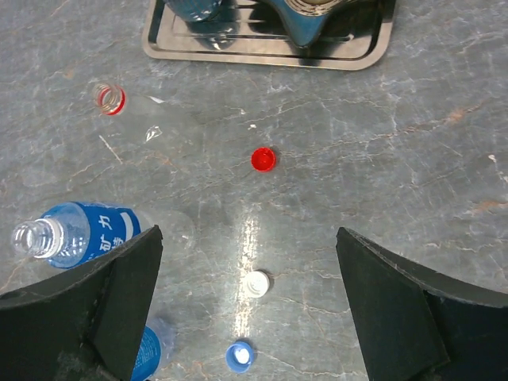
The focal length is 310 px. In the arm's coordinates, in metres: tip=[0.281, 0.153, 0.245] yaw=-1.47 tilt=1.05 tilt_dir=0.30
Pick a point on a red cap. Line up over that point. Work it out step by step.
Red cap: pixel (263, 159)
Spot straight below the gripper: (314, 236)
Gap right in the image: about -0.059 m
Gap up in the image: about 0.096 m
Image right, in the arm's axes = (cos(yaw), sin(yaw)) = (cos(-1.47), sin(-1.47)) = (0.101, -0.995)
Image up, in the arm's axes = (-sin(yaw), cos(yaw)) = (0.995, 0.101)
Move = gap right * image right + gap up * image up = -0.059 * (0.101, -0.995) + 0.096 * (0.995, 0.101) = (0.090, 0.068) m
Target = tip + move = (0.281, 0.153) + (0.090, 0.068) = (0.371, 0.221) m
Length of the move = sqrt(0.090^2 + 0.068^2) = 0.113 m
Lined up to begin with (within 0.02 m)? 0.113 >= 0.02, so no
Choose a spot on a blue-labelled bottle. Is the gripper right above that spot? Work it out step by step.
Blue-labelled bottle: pixel (76, 232)
Spot straight below the gripper: (314, 236)
Gap right in the image: about -0.166 m
Gap up in the image: about 0.004 m
Image right, in the arm's axes = (cos(yaw), sin(yaw)) = (cos(-1.47), sin(-1.47)) = (0.101, -0.995)
Image up, in the arm's axes = (-sin(yaw), cos(yaw)) = (0.995, 0.101)
Move = gap right * image right + gap up * image up = -0.166 * (0.101, -0.995) + 0.004 * (0.995, 0.101) = (-0.013, 0.166) m
Target = tip + move = (0.281, 0.153) + (-0.013, 0.166) = (0.268, 0.319) m
Length of the move = sqrt((-0.013)^2 + 0.166^2) = 0.167 m
Lined up (within 0.02 m)? 0.167 >= 0.02, so no
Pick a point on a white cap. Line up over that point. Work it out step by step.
White cap: pixel (256, 281)
Spot straight below the gripper: (314, 236)
Gap right in the image: about -0.071 m
Gap up in the image: about -0.053 m
Image right, in the arm's axes = (cos(yaw), sin(yaw)) = (cos(-1.47), sin(-1.47)) = (0.101, -0.995)
Image up, in the arm's axes = (-sin(yaw), cos(yaw)) = (0.995, 0.101)
Move = gap right * image right + gap up * image up = -0.071 * (0.101, -0.995) + (-0.053) * (0.995, 0.101) = (-0.060, 0.065) m
Target = tip + move = (0.281, 0.153) + (-0.060, 0.065) = (0.221, 0.218) m
Length of the move = sqrt((-0.060)^2 + 0.065^2) = 0.088 m
Lined up to begin with (within 0.02 m)? 0.088 >= 0.02, so no
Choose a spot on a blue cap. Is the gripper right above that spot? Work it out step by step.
Blue cap: pixel (239, 353)
Spot straight below the gripper: (314, 236)
Gap right in the image: about -0.096 m
Gap up in the image: about -0.141 m
Image right, in the arm's axes = (cos(yaw), sin(yaw)) = (cos(-1.47), sin(-1.47)) = (0.101, -0.995)
Image up, in the arm's axes = (-sin(yaw), cos(yaw)) = (0.995, 0.101)
Move = gap right * image right + gap up * image up = -0.096 * (0.101, -0.995) + (-0.141) * (0.995, 0.101) = (-0.150, 0.081) m
Target = tip + move = (0.281, 0.153) + (-0.150, 0.081) = (0.131, 0.234) m
Length of the move = sqrt((-0.150)^2 + 0.081^2) = 0.170 m
Lined up (within 0.02 m)? 0.170 >= 0.02, so no
